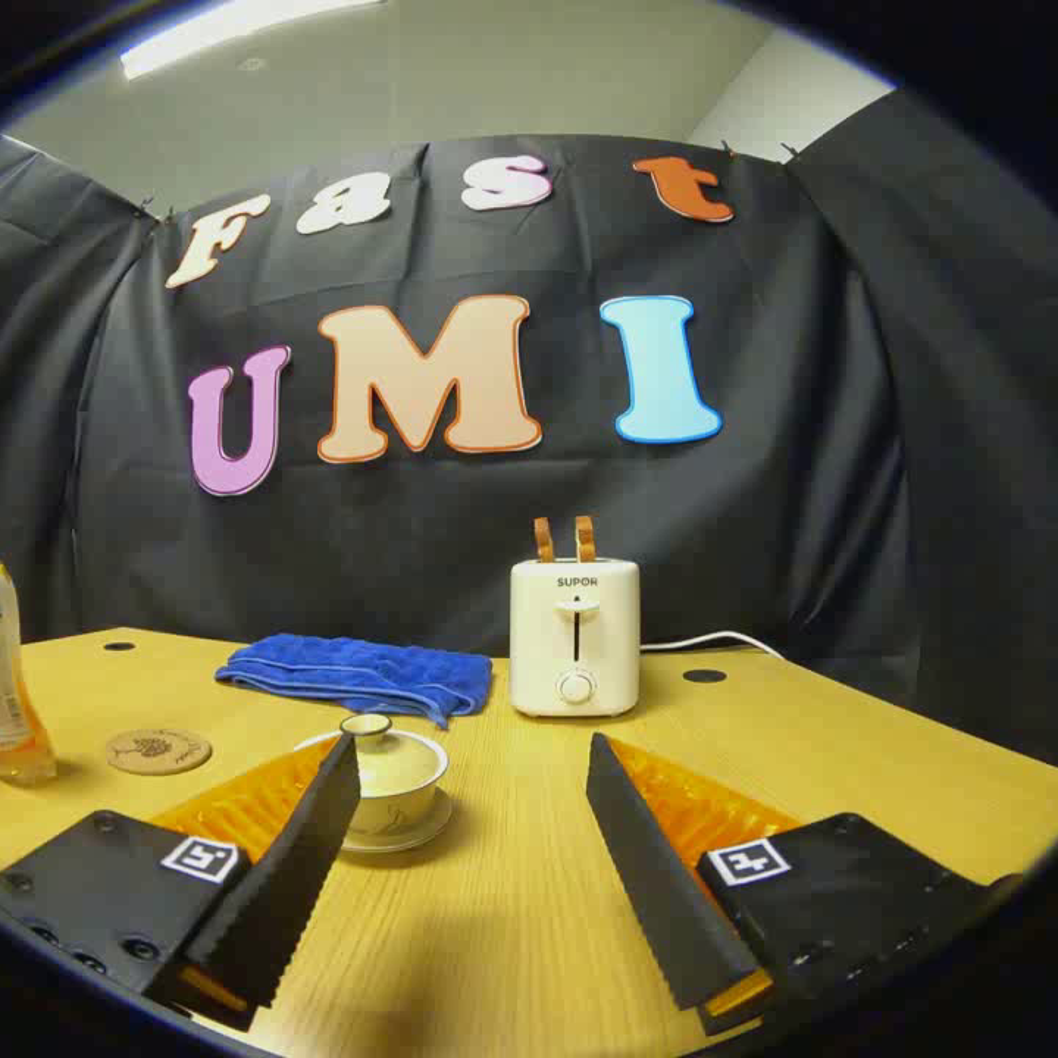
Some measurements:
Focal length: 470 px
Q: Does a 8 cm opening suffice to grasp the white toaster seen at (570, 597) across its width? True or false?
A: false
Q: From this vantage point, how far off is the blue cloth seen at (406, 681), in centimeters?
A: Somewhere near 52.7 cm.
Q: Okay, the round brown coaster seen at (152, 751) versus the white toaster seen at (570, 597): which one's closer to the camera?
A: The round brown coaster is closest.
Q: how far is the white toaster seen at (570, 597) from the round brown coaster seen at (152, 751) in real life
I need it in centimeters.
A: 42.7 cm
